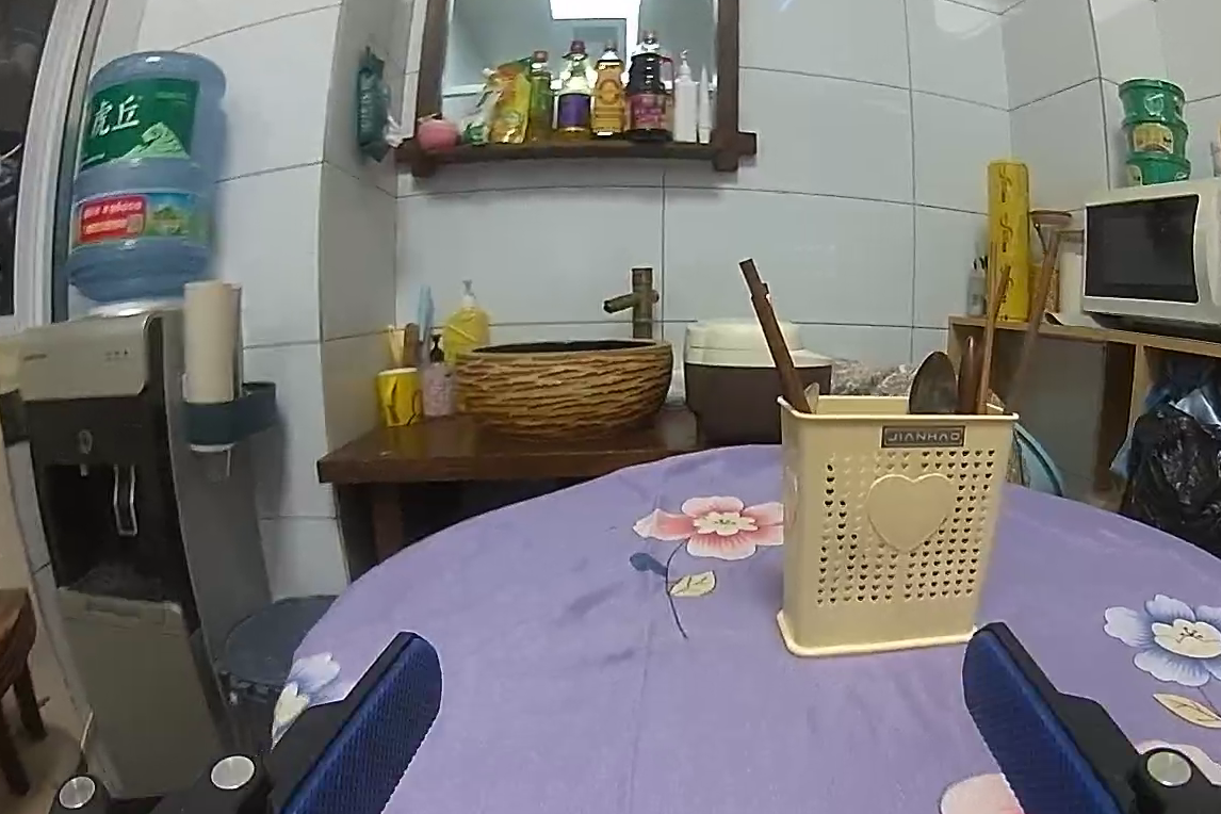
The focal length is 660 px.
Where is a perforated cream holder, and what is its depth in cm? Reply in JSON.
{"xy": [892, 499], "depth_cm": 36.6}
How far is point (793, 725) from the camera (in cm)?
32.2
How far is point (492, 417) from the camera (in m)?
0.995
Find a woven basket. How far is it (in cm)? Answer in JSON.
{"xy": [525, 389], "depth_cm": 95.6}
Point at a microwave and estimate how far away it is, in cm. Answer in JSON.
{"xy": [1170, 254], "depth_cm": 85.7}
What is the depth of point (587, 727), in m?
0.315
